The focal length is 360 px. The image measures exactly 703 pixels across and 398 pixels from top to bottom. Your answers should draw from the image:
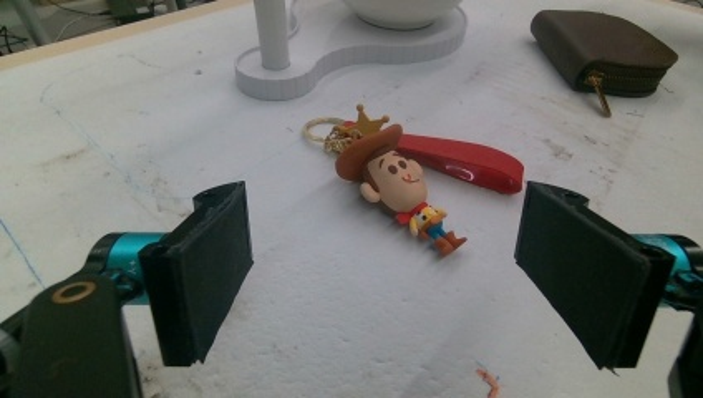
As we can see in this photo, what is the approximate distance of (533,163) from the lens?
0.720ft

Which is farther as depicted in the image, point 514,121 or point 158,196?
point 514,121

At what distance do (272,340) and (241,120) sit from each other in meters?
0.146

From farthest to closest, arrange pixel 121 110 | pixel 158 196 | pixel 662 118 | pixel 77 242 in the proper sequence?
pixel 662 118
pixel 121 110
pixel 158 196
pixel 77 242

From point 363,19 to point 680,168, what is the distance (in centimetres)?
25.5

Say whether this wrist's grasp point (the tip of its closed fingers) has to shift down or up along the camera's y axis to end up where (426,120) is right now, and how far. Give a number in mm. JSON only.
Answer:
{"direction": "up", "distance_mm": 61}

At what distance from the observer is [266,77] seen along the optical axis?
0.791 feet

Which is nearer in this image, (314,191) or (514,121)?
(314,191)

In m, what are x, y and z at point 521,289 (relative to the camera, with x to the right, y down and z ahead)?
(0.075, 0.040, 0.158)

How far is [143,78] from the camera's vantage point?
258mm

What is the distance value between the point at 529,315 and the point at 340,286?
0.263ft

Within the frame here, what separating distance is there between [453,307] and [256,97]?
185 mm

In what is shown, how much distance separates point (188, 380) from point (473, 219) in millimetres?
144

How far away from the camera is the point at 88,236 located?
16.3 cm

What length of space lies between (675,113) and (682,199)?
111 millimetres

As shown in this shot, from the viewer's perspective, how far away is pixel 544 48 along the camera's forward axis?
0.319m

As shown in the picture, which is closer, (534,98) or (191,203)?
(191,203)

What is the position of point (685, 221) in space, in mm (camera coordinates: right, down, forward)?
(182, 12, 194)

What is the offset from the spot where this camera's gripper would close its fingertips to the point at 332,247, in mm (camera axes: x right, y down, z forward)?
(-19, 15, 54)

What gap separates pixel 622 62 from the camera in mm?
267

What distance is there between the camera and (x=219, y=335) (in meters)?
0.136

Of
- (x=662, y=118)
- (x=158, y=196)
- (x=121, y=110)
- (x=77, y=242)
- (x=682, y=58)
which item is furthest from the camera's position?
(x=682, y=58)

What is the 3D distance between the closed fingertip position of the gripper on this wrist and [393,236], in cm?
6.2

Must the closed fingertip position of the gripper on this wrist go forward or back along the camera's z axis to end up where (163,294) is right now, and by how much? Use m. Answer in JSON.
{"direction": "back", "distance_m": 0.048}

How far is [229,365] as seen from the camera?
12.9cm

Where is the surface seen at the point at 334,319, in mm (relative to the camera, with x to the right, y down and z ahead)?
(-7, 48, 143)

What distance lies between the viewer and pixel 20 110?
22.3 centimetres
